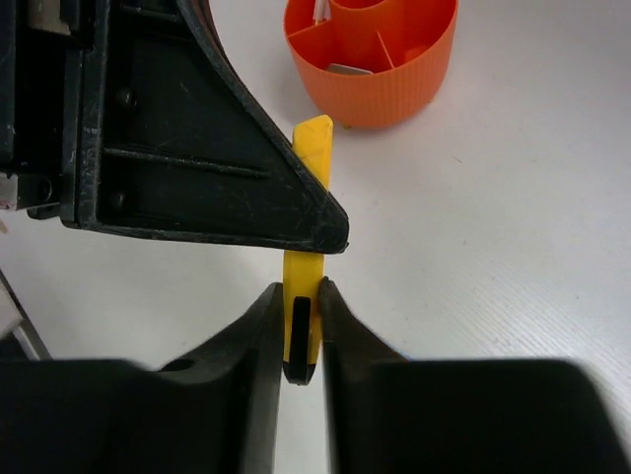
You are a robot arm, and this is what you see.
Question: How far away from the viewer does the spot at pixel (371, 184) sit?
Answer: 14.9 in.

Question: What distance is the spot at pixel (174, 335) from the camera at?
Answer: 14.7 in.

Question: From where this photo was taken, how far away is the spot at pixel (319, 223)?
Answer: 5.2 in.

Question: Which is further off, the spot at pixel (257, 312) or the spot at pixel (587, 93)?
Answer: The spot at pixel (587, 93).

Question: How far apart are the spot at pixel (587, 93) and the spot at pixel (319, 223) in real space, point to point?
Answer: 14.3 in.

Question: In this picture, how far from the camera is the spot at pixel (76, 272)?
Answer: 16.5 in.

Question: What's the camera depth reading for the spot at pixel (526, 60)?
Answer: 15.1 in.

